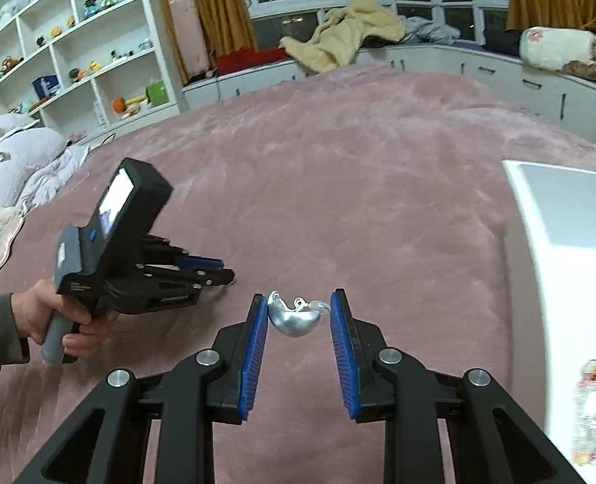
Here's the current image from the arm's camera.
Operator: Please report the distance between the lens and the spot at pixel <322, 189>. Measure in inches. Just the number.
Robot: 16.2
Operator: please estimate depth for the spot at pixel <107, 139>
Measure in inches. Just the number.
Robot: 44.8
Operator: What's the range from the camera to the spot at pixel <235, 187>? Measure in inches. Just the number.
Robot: 17.9
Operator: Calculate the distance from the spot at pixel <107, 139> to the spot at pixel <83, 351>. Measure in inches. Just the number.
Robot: 51.1
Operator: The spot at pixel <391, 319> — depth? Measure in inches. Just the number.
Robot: 9.5
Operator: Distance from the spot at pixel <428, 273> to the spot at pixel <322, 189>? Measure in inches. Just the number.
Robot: 7.9
